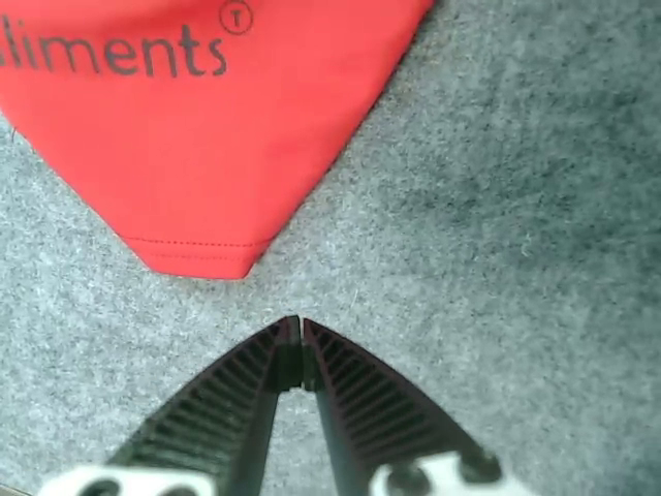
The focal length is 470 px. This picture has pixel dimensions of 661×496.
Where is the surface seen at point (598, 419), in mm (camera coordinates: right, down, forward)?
(96, 61, 167)

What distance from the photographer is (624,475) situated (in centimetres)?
16.8

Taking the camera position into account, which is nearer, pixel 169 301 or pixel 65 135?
pixel 65 135

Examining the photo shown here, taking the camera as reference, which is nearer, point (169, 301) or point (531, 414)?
point (531, 414)

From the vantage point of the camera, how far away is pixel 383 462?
0.08 meters

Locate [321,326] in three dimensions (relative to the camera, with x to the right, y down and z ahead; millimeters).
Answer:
(-2, 21, 126)

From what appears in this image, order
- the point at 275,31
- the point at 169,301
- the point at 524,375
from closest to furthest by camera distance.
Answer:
the point at 275,31, the point at 524,375, the point at 169,301

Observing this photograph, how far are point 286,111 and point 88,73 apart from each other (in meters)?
0.07

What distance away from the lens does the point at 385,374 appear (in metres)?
0.10

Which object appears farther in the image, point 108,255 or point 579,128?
point 108,255

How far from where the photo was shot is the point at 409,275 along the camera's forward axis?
173 millimetres

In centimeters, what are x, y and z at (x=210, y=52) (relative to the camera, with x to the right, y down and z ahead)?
(-4.0, -6.5, 15.6)

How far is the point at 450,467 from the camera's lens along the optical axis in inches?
2.93

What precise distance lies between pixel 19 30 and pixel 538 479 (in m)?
0.24

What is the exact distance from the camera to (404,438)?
84mm

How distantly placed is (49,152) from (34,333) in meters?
0.09

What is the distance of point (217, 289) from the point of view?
190mm

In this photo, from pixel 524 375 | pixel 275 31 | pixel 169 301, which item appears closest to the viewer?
pixel 275 31

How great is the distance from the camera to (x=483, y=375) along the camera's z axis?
0.17 meters

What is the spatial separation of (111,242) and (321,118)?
10.5 centimetres

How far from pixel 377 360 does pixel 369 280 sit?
0.07m

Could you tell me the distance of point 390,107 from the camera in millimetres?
164

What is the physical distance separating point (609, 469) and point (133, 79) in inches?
8.60
